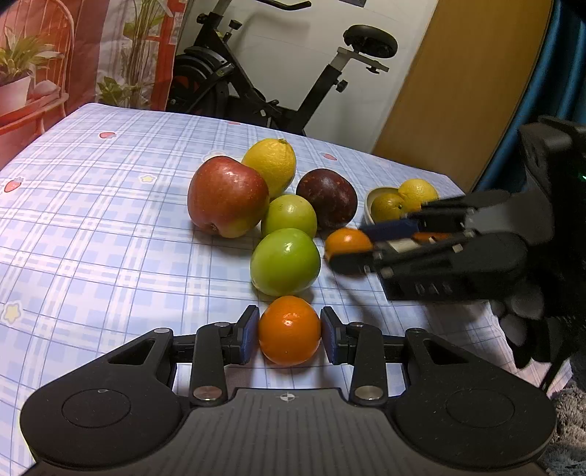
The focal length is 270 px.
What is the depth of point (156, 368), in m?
0.07
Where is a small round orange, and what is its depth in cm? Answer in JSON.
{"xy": [289, 330], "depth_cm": 12.3}
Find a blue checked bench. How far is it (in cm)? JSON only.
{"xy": [91, 227], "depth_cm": 17.0}
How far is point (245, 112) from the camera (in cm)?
95.3
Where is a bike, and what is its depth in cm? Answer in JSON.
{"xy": [243, 80], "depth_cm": 87.7}
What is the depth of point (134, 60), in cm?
60.9
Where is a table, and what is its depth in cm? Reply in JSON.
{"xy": [91, 205], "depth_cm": 18.4}
